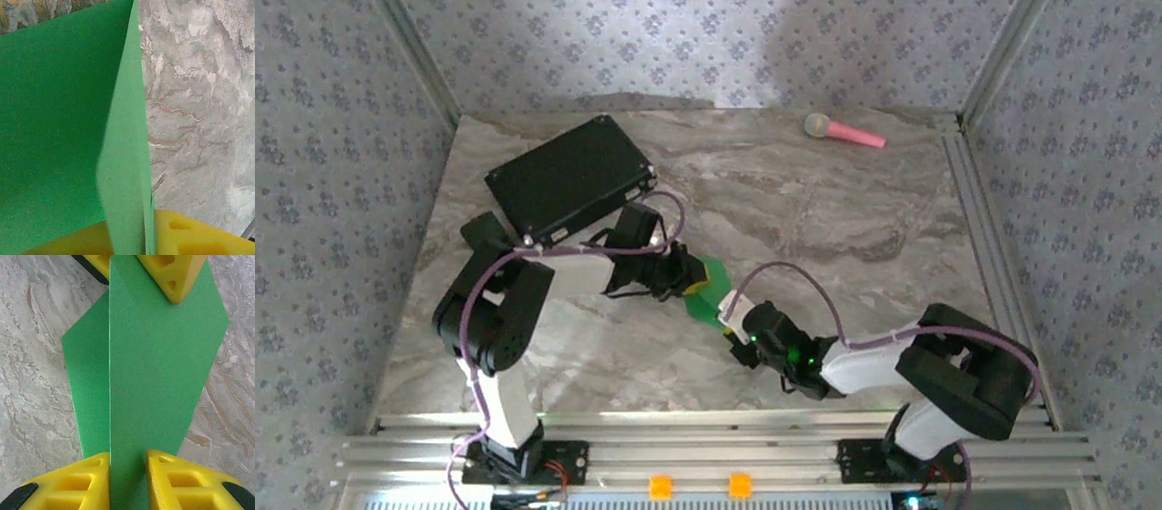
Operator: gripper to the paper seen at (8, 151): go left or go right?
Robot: left
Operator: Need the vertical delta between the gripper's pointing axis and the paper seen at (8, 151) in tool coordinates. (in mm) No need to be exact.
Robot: up by 26 millimeters
